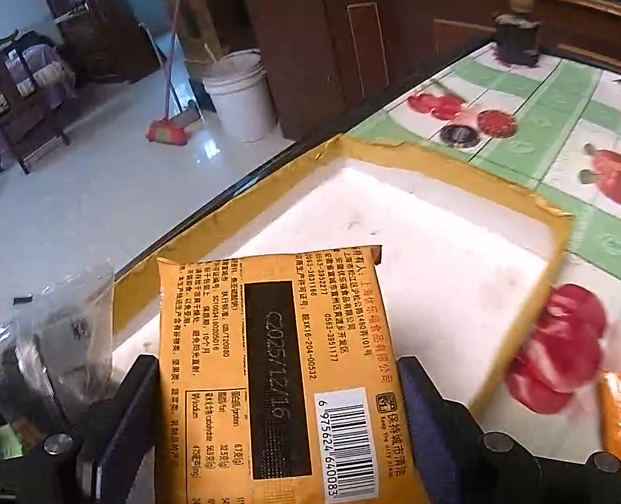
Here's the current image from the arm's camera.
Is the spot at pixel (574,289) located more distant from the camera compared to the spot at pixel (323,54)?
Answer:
No.
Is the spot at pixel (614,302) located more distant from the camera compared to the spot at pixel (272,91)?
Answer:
No.
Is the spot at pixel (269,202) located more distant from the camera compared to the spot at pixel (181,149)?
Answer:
No.
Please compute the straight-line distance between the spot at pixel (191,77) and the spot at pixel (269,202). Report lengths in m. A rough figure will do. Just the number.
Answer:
2.2
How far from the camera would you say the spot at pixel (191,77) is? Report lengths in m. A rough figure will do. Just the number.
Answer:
2.2
